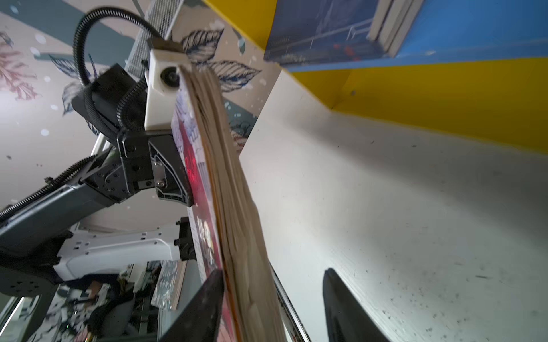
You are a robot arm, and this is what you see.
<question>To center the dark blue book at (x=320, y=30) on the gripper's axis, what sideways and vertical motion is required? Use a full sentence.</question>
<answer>To line the gripper up with the dark blue book at (x=320, y=30) in its own frame, it should move 0.049 meters to the right and 0.116 meters up.</answer>
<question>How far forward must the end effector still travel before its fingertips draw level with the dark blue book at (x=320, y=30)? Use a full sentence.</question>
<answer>The gripper's remaining advance to be level with the dark blue book at (x=320, y=30) is 0.164 meters.</answer>
